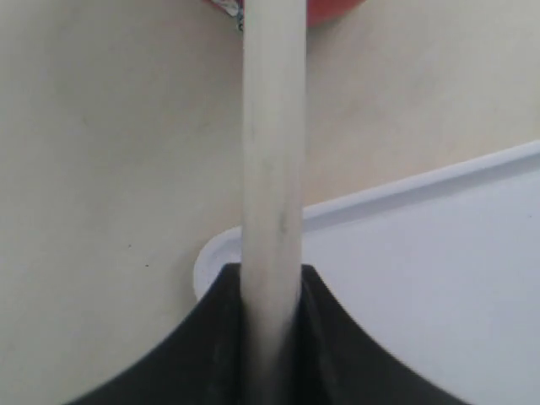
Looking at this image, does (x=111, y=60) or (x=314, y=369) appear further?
(x=111, y=60)

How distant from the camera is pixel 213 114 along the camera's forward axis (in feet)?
0.815

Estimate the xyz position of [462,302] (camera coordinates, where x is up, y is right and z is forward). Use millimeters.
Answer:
(-69, 112, 242)

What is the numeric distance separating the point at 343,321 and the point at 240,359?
25 millimetres

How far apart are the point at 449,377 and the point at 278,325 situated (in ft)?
0.673

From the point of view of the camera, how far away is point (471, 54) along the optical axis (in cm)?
23.7

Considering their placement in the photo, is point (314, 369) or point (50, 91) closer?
point (314, 369)

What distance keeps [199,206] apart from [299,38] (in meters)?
0.179

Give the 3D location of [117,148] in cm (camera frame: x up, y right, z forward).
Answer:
(2.2, -9.1, 25.3)

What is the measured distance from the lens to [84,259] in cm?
25.9

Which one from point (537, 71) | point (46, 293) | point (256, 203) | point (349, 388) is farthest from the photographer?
point (46, 293)

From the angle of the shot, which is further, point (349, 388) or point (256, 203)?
point (256, 203)

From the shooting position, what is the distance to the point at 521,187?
0.236 metres

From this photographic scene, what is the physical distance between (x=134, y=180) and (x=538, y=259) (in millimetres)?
239

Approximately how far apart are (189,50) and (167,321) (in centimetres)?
16.5

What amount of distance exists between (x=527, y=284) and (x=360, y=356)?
0.213 metres

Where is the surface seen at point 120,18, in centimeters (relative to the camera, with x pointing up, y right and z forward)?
(9.8, -8.8, 24.9)

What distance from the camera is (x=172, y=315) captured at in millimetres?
257

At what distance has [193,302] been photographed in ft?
0.838

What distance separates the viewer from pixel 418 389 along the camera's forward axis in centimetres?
6.3

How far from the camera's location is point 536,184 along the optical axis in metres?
0.235

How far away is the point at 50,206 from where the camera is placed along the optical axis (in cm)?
25.8

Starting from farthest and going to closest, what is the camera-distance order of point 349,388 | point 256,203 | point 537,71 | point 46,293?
point 46,293
point 537,71
point 256,203
point 349,388
